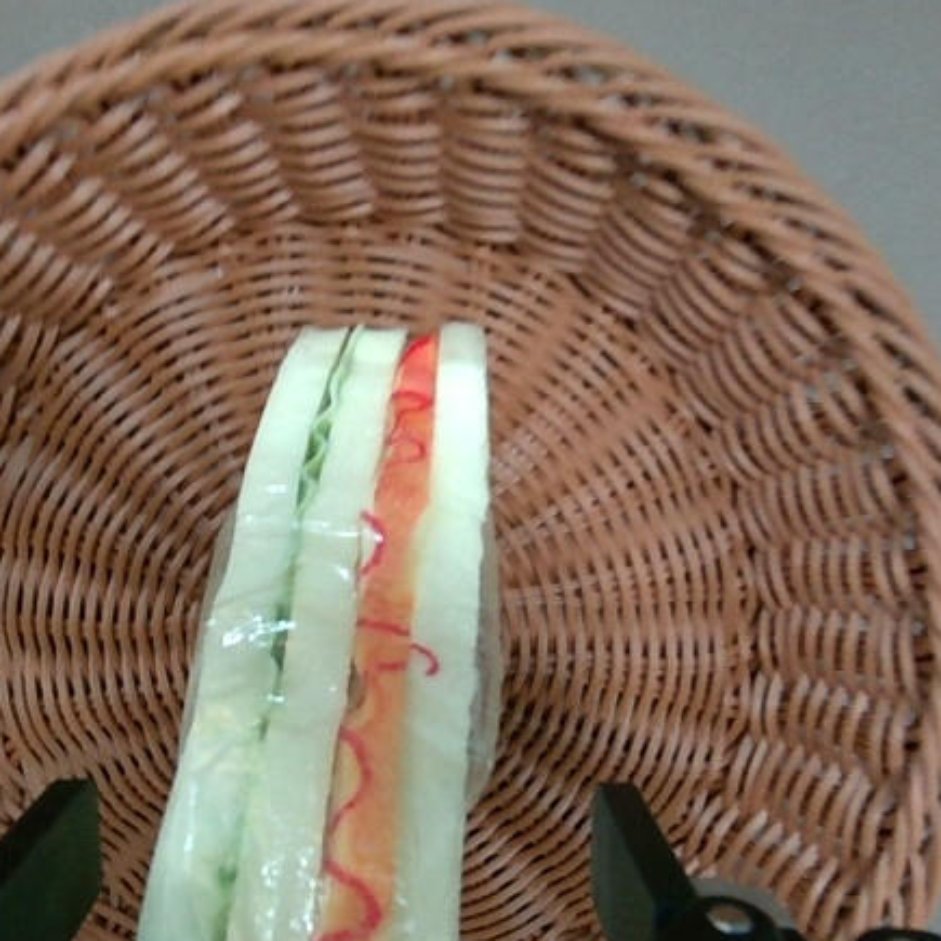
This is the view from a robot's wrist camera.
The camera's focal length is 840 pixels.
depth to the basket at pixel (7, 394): 0.23 m.
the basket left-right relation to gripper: Left.
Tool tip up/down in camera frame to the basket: Up.
